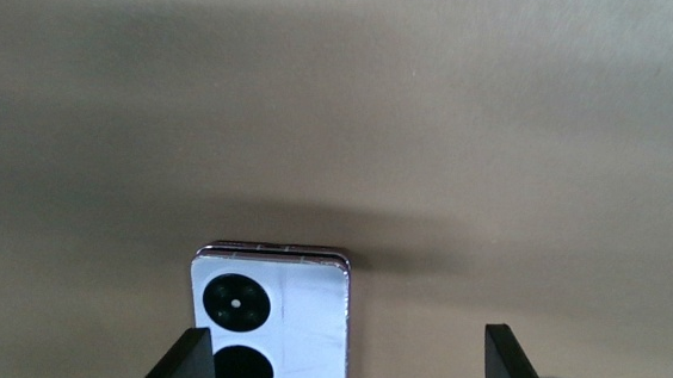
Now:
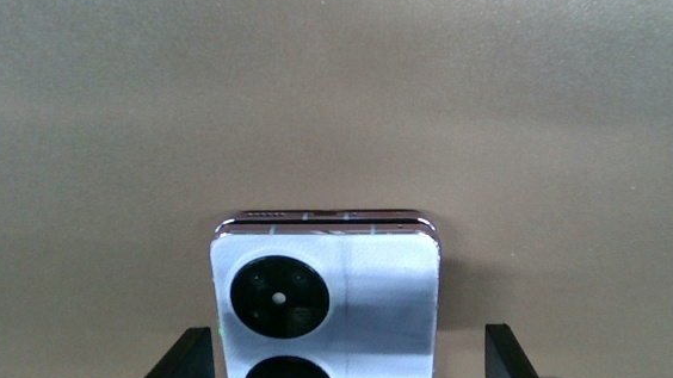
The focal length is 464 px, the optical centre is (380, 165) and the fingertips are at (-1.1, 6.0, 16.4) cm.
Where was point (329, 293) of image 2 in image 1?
[270, 302]
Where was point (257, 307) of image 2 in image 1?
[220, 308]
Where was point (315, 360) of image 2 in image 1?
[260, 350]
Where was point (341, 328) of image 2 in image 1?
[279, 328]
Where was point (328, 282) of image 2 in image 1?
[270, 294]
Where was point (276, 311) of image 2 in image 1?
[233, 312]
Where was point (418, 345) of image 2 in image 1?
[333, 344]
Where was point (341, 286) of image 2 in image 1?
[279, 298]
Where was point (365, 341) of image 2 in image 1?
[296, 339]
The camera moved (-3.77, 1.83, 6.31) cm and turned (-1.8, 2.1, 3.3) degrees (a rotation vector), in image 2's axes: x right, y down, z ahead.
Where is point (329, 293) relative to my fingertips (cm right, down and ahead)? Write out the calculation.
In image 1: (270, 302)
Lens distortion: small
With the camera's turn undone = (270, 302) rotated by (1.8, -2.1, -3.3) degrees = (261, 294)
Parallax in x = 261 - 329 = -68 px
Pixels from centre = 261 - 380 = -119 px
Depth = (focal length · move right - pixels from centre · move ahead) / parallax = (464 · (-3.77) - (-119) · 6.31) / (-68) = (-1749.28 - (-750.89)) / (-68) = -998.39 / (-68) = 14.7 cm
Right of the camera = (x - centre x) · depth / focal length = (329 - 380) · 14.7 / 464 = -1.6 cm
Down from the camera = (y - centre y) · depth / focal length = (293 - 165) · 14.7 / 464 = 4.1 cm
From the fingertips = (right, down, depth) - fingertips = (-1.6, 4.1, 14.7) - (-1.1, 6.0, 16.4) = (-0.5, -1.9, -1.7) cm
Would the fingertips close on that exact spot? no
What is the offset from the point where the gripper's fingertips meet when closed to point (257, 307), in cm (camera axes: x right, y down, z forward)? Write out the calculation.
In image 1: (220, 308)
Lens distortion: small
With the camera's turn undone = (220, 308) rotated by (1.8, -2.1, -3.3) degrees = (211, 303)
Parallax in x = 211 - 257 = -46 px
Pixels from centre = 211 - 380 = -169 px
Depth = (focal length · move right - pixels from centre · move ahead) / parallax = (464 · (-3.77) - (-169) · 6.31) / (-46) = (-1749.28 - (-1066.39)) / (-46) = -682.89 / (-46) = 14.8 cm
Right of the camera = (x - centre x) · depth / focal length = (257 - 380) · 14.8 / 464 = -3.9 cm
Down from the camera = (y - centre y) · depth / focal length = (307 - 165) · 14.8 / 464 = 4.5 cm
From the fingertips = (right, down, depth) - fingertips = (-3.9, 4.5, 14.8) - (-1.1, 6.0, 16.4) = (-2.8, -1.5, -1.6) cm
Would the fingertips close on that exact spot? maybe
